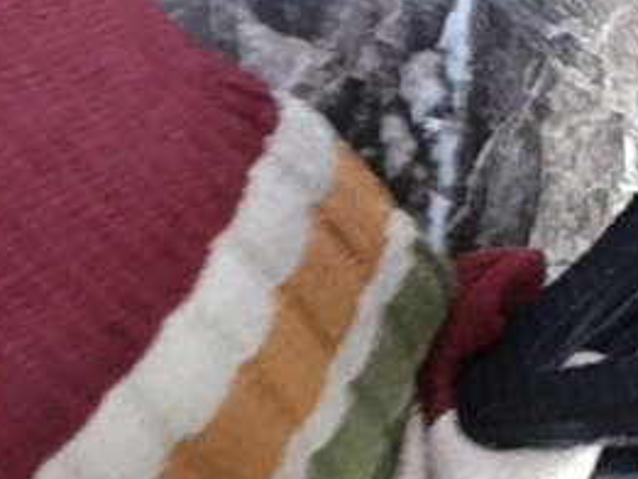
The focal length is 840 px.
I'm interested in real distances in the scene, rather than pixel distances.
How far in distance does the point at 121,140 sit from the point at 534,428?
0.071 m

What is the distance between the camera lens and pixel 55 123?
83mm

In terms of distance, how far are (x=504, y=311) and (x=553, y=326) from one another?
0.015 m

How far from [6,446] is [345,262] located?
0.054 metres

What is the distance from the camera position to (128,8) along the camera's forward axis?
0.093 metres

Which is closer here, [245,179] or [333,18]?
[245,179]

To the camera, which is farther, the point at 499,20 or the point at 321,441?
the point at 499,20

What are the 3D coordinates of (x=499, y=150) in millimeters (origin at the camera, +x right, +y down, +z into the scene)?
(36, -18, 165)

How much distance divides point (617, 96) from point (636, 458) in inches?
4.46

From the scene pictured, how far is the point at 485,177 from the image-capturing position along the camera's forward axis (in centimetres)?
16.2

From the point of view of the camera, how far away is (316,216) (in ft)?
0.365

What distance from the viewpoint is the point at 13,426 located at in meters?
0.080

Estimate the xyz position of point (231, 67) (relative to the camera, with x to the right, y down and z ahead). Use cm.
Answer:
(-1.1, -2.2, 10.6)

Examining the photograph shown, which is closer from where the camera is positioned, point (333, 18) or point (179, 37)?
point (179, 37)

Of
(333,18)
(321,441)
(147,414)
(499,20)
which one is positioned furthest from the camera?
(499,20)

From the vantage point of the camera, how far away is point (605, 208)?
0.643 ft

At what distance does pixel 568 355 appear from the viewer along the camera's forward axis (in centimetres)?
12.3

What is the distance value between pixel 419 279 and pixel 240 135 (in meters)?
0.040

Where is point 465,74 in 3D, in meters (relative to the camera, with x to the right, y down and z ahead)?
(0.028, -0.032, 0.158)

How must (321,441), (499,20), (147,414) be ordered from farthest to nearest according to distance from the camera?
(499,20) > (321,441) > (147,414)

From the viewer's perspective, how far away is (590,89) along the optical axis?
193mm

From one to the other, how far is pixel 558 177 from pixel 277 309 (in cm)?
9.8

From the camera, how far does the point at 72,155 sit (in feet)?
0.279
